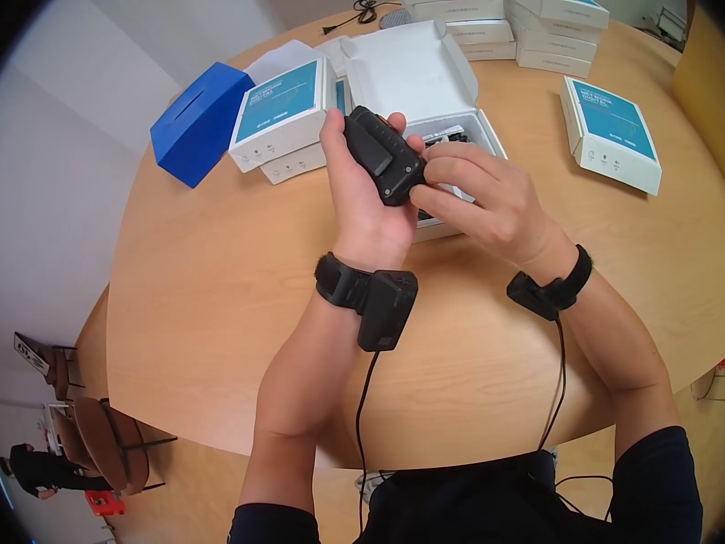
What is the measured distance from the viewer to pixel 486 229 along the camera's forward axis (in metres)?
0.187

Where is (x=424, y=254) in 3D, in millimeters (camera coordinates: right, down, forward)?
(82, -24, 365)

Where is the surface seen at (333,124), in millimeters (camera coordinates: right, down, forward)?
(-26, -130, 222)

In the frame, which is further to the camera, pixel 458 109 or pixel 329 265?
pixel 458 109

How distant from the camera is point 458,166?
0.173 meters

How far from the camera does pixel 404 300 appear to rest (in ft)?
0.636

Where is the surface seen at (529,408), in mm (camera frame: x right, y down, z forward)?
(209, 170, 274)

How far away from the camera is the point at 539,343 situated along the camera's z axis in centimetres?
29.0

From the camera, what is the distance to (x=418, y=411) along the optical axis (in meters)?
0.315

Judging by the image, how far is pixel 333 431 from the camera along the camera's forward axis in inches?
13.01

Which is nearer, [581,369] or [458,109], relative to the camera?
[581,369]

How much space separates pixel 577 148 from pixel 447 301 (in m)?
0.325

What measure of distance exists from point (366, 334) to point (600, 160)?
1.382ft

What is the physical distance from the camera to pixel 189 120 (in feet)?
1.440

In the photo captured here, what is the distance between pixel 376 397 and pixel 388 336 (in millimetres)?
163

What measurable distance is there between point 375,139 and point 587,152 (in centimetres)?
33.2

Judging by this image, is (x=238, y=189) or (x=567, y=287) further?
(x=238, y=189)

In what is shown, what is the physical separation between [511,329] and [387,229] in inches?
8.30

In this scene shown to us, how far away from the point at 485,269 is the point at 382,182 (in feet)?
0.619

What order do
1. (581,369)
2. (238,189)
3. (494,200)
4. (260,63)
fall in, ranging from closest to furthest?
(494,200), (581,369), (238,189), (260,63)

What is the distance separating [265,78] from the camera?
0.548 meters

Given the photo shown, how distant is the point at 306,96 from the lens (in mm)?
355

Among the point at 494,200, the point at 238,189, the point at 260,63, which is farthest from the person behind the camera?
the point at 260,63
